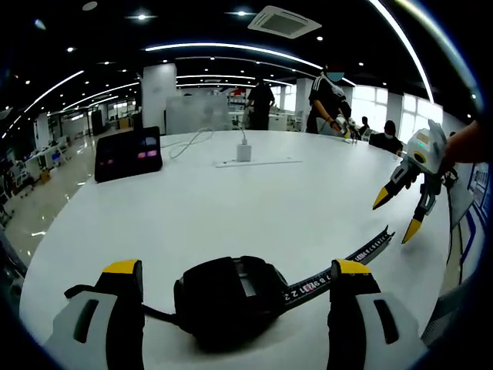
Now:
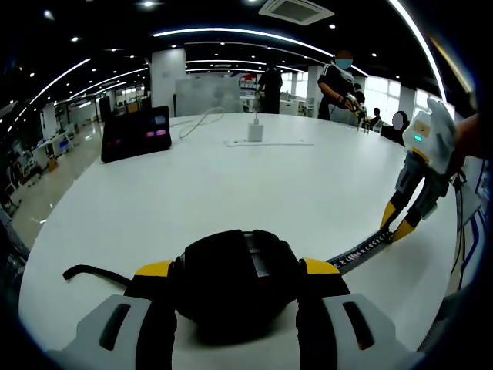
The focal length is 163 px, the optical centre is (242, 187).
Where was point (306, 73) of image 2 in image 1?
[295, 86]
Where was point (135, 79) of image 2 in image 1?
[127, 94]
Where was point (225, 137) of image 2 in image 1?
[215, 157]
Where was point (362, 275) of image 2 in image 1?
hidden
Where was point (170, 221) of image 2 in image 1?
[165, 243]
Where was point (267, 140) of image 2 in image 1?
[256, 160]
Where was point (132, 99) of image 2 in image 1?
[124, 114]
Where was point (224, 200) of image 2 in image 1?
[215, 223]
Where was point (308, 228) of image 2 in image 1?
[296, 246]
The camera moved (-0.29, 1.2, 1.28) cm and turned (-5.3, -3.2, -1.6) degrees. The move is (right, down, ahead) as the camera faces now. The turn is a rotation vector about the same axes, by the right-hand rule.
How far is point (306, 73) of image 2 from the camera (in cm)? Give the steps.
In image 1: (295, 86)
Lens distortion: too large to triangulate
Depth ≈ 480.2 cm
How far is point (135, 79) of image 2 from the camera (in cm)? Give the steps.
In image 1: (127, 94)
Lens distortion: too large to triangulate
Depth ≈ 372.1 cm
